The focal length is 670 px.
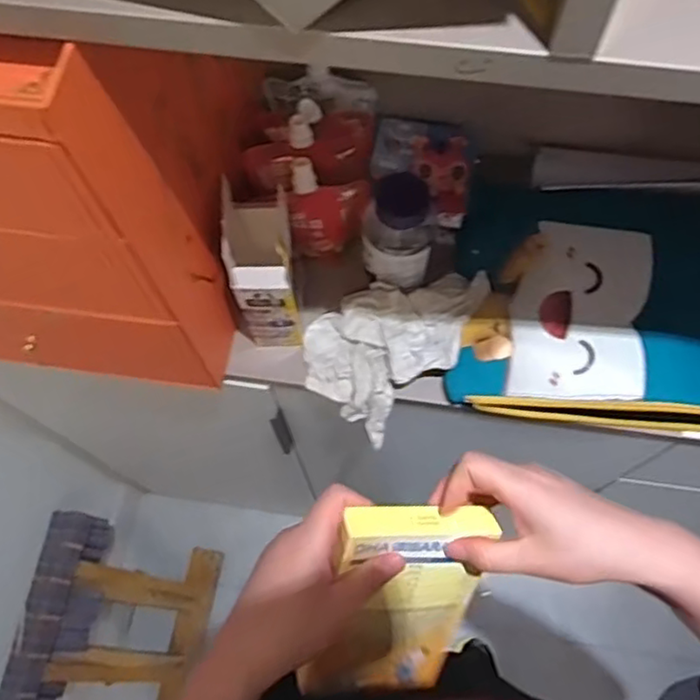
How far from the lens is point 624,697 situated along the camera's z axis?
127.8 centimetres

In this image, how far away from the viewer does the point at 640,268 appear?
1.981 feet

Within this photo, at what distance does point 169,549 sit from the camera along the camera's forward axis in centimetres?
141.8

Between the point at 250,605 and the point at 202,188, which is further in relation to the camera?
the point at 202,188

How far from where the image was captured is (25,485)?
3.859 ft

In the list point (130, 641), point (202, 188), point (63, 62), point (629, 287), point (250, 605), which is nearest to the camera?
point (63, 62)

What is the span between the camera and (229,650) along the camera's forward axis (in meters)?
0.373

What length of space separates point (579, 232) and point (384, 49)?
0.403 metres

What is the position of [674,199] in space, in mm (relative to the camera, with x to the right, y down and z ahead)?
(298, -138, 615)

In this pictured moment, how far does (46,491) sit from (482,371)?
93.8 centimetres

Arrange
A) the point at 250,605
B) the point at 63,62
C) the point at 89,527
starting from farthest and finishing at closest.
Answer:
the point at 89,527
the point at 250,605
the point at 63,62

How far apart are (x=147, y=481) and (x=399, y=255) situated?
0.949 metres

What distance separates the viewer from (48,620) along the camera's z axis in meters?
1.031

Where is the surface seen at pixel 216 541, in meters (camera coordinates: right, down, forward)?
(-0.285, 0.410, 1.432)

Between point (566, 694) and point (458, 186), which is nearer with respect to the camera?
point (458, 186)

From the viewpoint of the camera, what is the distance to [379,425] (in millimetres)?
630

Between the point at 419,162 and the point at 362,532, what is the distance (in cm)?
38.7

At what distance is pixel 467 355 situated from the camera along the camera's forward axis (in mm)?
603

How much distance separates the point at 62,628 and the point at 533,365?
0.884m

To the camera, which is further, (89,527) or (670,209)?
(89,527)

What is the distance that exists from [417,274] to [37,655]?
0.846 m

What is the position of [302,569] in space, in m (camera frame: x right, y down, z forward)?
(-0.028, 0.130, 0.396)

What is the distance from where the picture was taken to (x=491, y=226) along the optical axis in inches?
25.87
